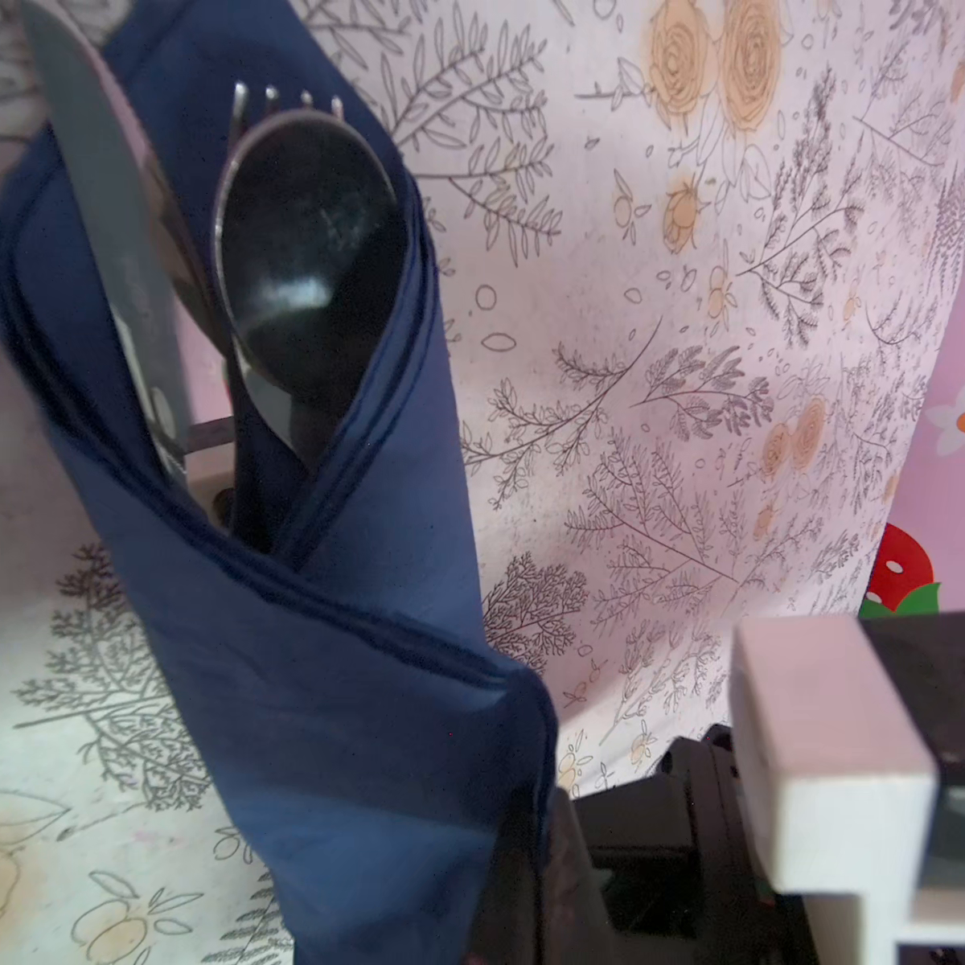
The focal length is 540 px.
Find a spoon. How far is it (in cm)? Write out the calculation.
Location: (307, 215)
Endpoints: (214, 263), (395, 296)
Apparent span = sqrt((395 - 214)^2 + (296 - 263)^2) = 184 px
True span: about 3.3 cm
Depth = focal length * true span / apparent span = 540 * 3.3 / 184 = 9.7 cm
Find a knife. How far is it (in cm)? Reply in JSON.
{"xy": [173, 336], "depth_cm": 9.2}
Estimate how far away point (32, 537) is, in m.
0.090
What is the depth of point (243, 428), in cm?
10.3
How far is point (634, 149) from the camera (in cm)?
15.6
